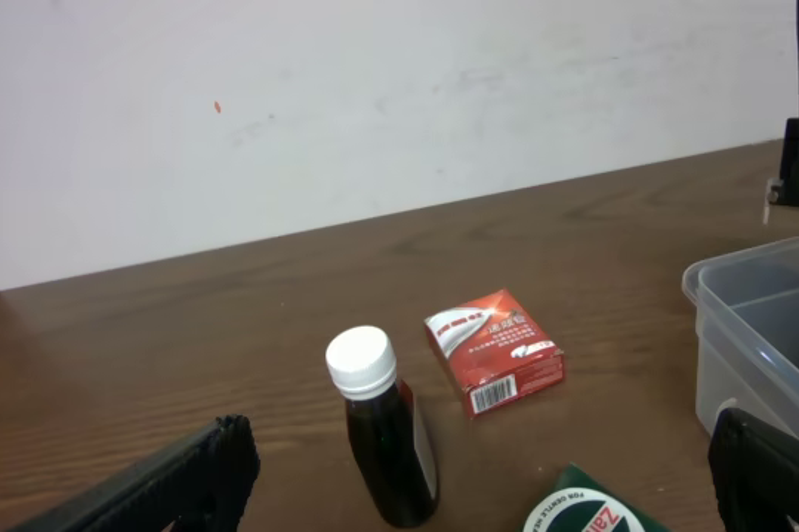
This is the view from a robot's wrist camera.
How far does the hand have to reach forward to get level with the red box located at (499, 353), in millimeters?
Around 189 mm
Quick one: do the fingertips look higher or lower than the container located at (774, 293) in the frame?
Lower
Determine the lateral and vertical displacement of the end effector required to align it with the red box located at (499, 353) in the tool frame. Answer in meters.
Right 0.019 m, down 0.119 m
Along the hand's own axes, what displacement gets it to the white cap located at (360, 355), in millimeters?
Left 50 mm, down 61 mm, forward 109 mm
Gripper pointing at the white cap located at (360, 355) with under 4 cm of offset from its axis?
No
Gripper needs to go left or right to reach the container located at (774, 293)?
Right
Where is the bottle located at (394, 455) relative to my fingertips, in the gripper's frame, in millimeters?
Left 37 mm, down 113 mm, forward 98 mm
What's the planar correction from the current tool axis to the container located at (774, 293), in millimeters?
Right 169 mm, down 58 mm
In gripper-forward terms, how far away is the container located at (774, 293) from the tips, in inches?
Around 6.3 in
